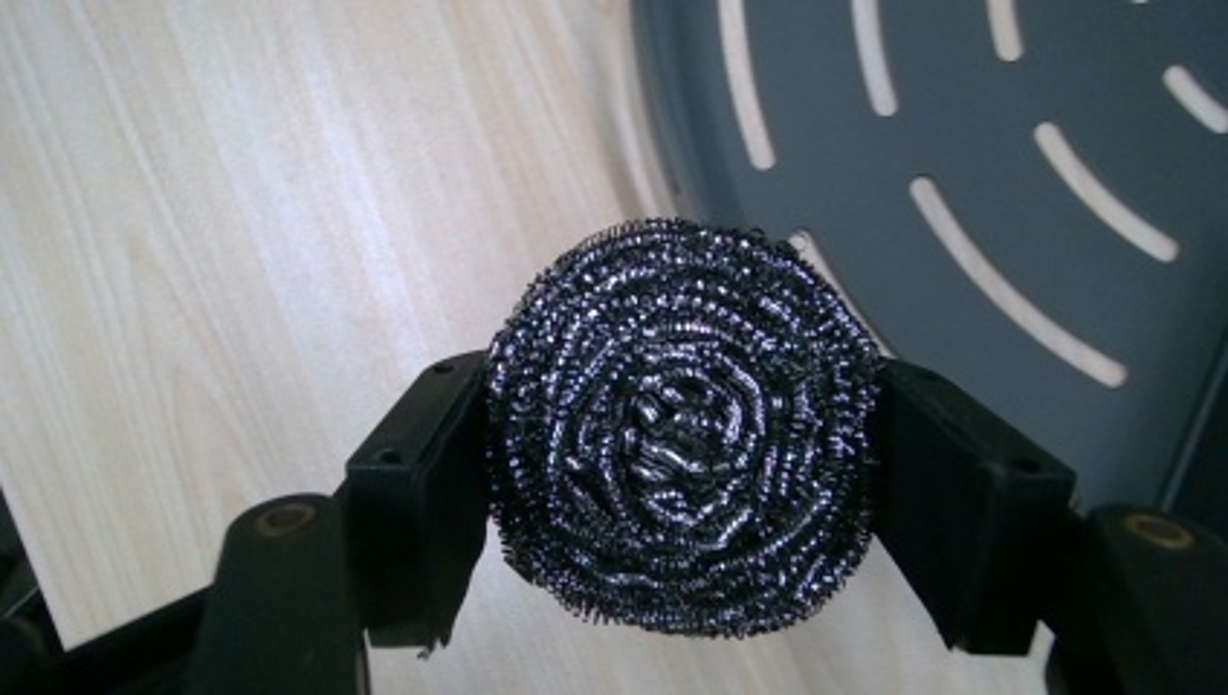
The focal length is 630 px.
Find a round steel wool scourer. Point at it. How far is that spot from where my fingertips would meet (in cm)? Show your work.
Where the fingertips would meet: pixel (662, 383), depth ≈ 11.2 cm
Round steel wool scourer: pixel (684, 354), depth ≈ 7.1 cm
Forward = object depth - fingertip depth = 7.1 - 11.2 = -4.1 cm
Right of the fingertips ≈ -0.1 cm
Down from the fingertips ≈ -0.6 cm
Total distance = √(forward² + right² + down²) = √((-4.1)² + (-0.1)² + (-0.6)²) = 4.1 cm
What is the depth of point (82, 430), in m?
0.20
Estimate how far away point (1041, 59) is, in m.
0.19
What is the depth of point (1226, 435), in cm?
17.9
